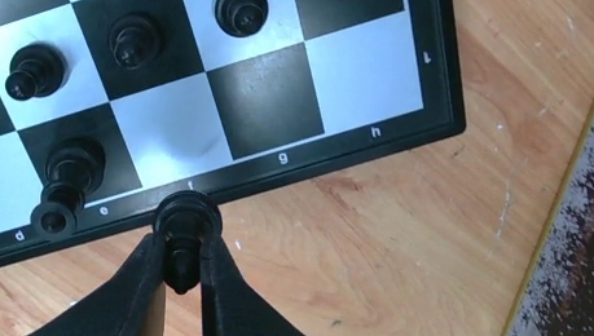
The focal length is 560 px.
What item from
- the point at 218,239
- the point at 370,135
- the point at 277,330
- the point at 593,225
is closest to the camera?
the point at 277,330

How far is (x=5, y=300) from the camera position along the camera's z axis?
20.8 centimetres

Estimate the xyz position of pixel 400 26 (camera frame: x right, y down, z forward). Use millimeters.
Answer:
(31, -43, 177)

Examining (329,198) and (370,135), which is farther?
(329,198)

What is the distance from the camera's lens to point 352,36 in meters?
0.175

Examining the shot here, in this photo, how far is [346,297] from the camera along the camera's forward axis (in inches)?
9.38

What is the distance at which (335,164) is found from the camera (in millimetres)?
192

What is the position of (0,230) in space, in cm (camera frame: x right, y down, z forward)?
(-10.2, 2.2, 17.8)

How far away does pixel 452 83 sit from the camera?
0.615 feet

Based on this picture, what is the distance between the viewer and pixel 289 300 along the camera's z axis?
0.233m

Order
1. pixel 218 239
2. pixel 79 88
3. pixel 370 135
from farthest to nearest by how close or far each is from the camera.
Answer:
pixel 370 135, pixel 79 88, pixel 218 239

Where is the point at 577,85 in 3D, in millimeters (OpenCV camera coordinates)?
(99, -29, 216)

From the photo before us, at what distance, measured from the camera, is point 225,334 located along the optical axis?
8.0cm

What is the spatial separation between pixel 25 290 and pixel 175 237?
10.7cm

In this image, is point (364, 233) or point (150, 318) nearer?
point (150, 318)

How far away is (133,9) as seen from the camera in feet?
0.517

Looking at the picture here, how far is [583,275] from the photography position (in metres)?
0.218

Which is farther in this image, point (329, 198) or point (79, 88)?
point (329, 198)

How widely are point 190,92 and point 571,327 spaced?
0.164m

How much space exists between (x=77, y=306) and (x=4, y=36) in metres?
0.103

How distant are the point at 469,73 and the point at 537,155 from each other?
4.6 centimetres

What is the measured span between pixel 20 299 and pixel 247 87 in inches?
5.06
